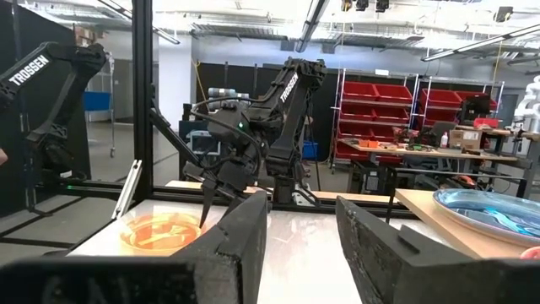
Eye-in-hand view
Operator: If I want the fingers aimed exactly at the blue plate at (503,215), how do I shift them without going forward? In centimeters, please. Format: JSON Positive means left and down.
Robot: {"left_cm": -28.2, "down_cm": 13.8}
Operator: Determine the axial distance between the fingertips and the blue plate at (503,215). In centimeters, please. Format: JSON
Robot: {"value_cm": 19.7}
